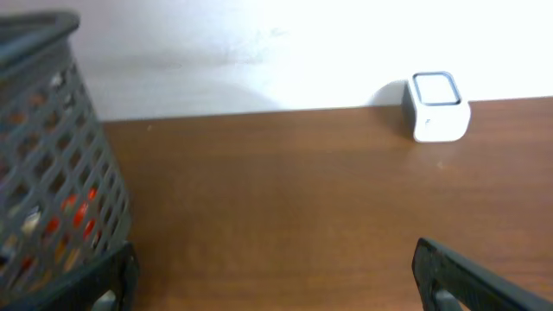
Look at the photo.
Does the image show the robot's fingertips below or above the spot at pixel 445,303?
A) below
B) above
B
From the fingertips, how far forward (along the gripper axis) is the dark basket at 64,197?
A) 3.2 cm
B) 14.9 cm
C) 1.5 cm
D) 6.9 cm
B
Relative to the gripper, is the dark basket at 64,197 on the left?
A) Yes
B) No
A
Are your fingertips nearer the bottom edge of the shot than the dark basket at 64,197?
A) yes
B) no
A
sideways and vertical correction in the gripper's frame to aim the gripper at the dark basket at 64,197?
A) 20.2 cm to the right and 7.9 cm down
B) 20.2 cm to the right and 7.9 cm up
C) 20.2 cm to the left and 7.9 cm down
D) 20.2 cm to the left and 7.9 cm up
C
